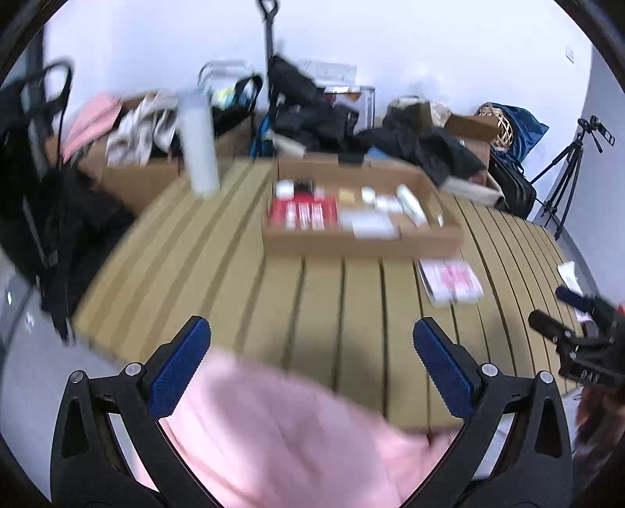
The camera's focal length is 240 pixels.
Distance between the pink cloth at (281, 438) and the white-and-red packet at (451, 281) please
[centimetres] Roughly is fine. 32 cm
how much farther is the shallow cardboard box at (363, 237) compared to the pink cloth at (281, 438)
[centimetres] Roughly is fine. 18 cm
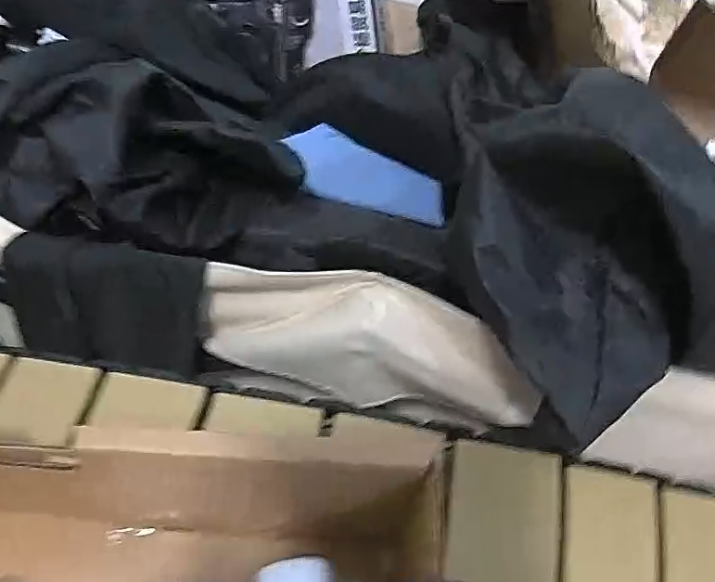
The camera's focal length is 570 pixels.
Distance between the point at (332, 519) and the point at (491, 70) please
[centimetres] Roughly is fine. 39 cm
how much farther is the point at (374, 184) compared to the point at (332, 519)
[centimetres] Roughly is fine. 27 cm
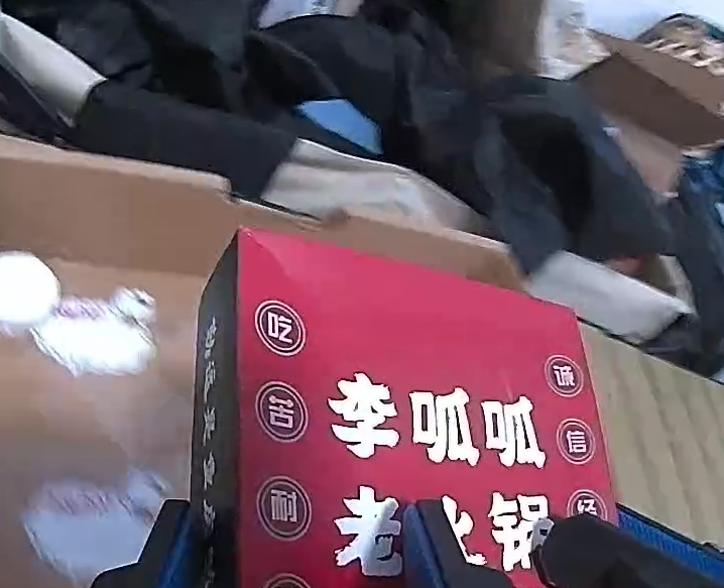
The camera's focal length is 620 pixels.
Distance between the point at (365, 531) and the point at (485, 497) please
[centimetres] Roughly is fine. 3 cm
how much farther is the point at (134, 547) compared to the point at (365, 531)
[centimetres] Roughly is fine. 11 cm
